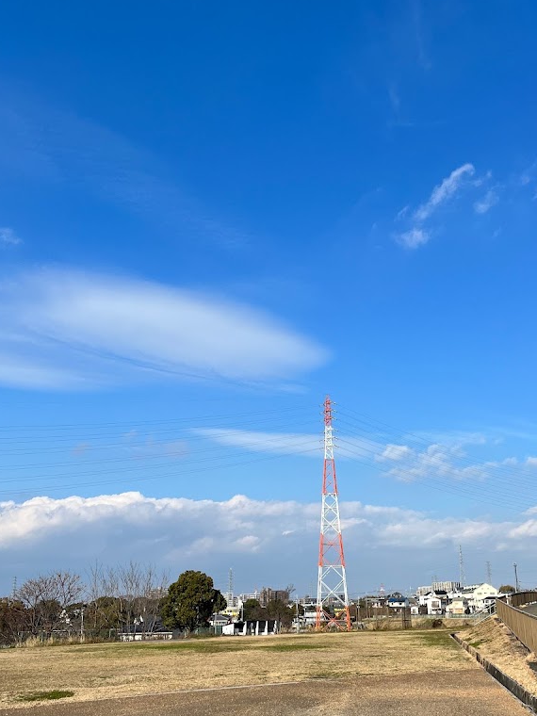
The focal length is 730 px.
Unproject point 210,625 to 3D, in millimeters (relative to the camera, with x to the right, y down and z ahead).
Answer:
(-4741, 22082, 59439)

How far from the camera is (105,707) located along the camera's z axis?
12586 millimetres

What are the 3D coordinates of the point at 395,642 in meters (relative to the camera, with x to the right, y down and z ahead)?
(5.35, 12.03, 29.98)

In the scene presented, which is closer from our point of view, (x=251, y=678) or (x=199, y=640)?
(x=251, y=678)

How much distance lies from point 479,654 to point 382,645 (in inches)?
265

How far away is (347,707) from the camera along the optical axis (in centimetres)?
1184

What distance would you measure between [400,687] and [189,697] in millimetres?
4329

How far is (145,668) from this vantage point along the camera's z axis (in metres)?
19.7

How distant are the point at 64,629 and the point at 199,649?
22111 mm

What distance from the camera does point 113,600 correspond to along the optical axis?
58.5 meters

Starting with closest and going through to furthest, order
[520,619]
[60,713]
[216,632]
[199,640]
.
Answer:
1. [60,713]
2. [520,619]
3. [199,640]
4. [216,632]

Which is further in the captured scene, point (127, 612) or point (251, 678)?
point (127, 612)

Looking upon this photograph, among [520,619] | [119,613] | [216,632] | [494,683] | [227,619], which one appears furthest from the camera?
[227,619]

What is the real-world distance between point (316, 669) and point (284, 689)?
13.6 ft

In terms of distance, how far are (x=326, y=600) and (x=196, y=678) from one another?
36268 millimetres

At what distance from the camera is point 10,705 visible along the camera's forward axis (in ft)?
43.0

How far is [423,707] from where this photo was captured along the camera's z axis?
11.7 meters

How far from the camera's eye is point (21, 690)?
15274mm

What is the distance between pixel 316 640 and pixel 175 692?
62.2 feet

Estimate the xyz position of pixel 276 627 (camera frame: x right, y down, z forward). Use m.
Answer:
(0.53, 17.26, 45.73)

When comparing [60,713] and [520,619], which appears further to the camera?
[520,619]

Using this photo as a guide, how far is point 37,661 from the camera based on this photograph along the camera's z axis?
23.0 metres

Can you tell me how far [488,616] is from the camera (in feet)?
147
